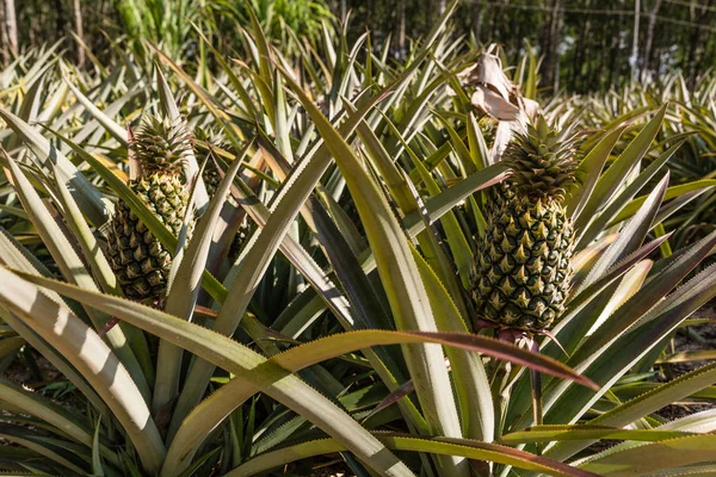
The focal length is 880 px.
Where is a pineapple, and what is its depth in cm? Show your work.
Pixel: (526, 234)
Endpoints: (514, 329), (545, 122)
Span in the image = √((545 − 514)² + (329 − 122)²) = 209 px
True span ≈ 24.4 cm
Depth = focal length × true span / span in the image = 880 × 24.4 / 209 = 102.7 cm
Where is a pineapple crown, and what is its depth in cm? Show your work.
Pixel: (542, 161)
Endpoints: (539, 198), (543, 117)
Span in the image = √((543 − 539)² + (198 − 117)²) = 81 px
True span ≈ 9.5 cm
Depth = focal length × true span / span in the image = 880 × 9.5 / 81 = 103.2 cm
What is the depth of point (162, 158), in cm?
112.3
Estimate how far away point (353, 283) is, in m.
1.077
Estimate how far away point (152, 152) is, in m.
1.118
